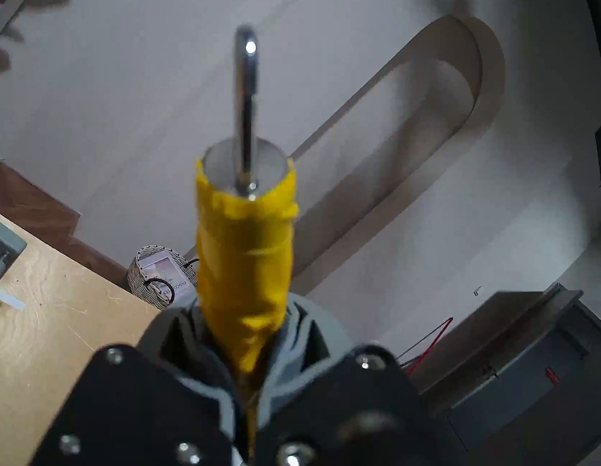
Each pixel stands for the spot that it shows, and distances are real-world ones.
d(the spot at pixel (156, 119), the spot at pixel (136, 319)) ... 1.34 meters
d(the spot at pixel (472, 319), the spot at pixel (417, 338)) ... 0.64 meters
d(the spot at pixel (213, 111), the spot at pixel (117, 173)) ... 0.60 meters
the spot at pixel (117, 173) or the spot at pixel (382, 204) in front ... The spot at pixel (117, 173)
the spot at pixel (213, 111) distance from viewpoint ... 1.41 meters
